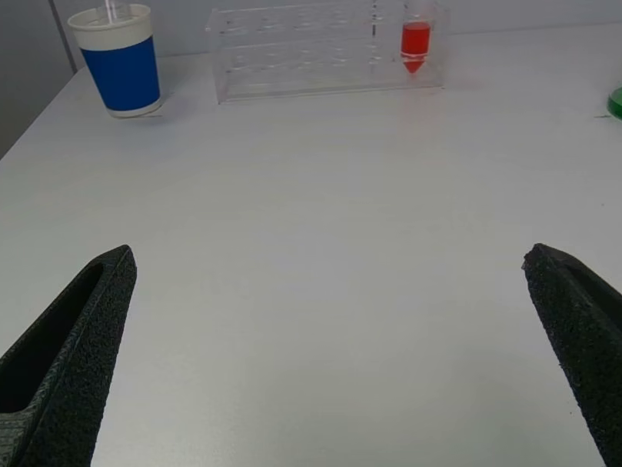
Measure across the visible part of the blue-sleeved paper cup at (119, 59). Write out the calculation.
Real size ≈ 7.0 cm
Edge pixels: (90, 73), (154, 44)
Size in pixels = √((154 - 90)² + (73 - 44)²) = 70 px
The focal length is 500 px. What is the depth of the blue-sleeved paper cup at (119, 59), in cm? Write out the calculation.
Depth = focal length × real size / size in pixels = 500 × 7.0 / 70 = 50.0 cm
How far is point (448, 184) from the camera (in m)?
0.38
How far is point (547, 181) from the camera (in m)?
0.38
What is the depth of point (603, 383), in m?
0.09
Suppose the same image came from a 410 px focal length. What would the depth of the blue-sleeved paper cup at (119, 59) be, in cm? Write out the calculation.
Depth = focal length × real size / size in pixels = 410 × 7.0 / 70 = 41.0 cm
